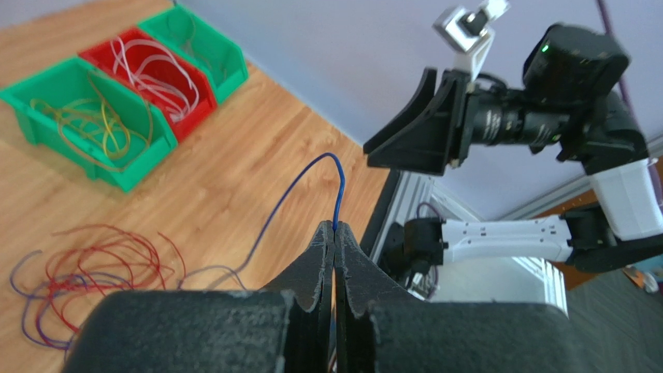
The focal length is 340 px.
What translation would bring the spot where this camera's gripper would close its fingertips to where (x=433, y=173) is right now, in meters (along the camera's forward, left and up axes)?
(0.212, -0.105, 0.037)

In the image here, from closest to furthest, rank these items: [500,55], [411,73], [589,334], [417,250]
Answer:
[417,250] < [500,55] < [411,73] < [589,334]

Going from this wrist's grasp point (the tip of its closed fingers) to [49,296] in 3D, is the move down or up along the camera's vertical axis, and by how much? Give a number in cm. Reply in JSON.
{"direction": "down", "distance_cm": 11.1}

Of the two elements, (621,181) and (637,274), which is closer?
(621,181)

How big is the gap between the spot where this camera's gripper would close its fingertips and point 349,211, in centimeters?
56.2

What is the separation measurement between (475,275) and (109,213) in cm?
74.6

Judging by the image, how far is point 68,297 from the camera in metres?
0.412

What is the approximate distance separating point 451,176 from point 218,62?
0.629 meters

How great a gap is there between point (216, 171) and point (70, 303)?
0.281m

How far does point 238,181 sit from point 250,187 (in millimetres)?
24

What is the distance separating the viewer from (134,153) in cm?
53.8

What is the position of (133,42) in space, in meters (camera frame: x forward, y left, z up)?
(0.555, 0.339, 0.245)

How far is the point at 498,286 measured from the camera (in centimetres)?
81.4

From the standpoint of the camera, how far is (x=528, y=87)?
1.069 feet

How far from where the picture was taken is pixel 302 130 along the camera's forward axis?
29.89 inches

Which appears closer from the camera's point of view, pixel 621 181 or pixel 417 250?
pixel 621 181

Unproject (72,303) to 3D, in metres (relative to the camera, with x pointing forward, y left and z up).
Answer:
(0.410, 0.325, -0.141)

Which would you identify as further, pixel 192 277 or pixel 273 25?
pixel 273 25

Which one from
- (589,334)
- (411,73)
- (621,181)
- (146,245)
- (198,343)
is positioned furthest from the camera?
(589,334)

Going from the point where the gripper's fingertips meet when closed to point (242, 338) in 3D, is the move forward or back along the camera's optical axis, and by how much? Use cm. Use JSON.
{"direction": "back", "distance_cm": 11.9}

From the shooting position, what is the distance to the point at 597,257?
1.618 ft

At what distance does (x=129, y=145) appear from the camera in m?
0.533

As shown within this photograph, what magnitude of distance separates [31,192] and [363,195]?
0.562 meters

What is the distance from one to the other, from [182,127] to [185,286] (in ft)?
0.859

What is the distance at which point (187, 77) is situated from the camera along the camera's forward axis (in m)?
0.586

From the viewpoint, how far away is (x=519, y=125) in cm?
34.1

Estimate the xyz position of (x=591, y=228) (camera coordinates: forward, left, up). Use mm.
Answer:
(500, -384, -58)
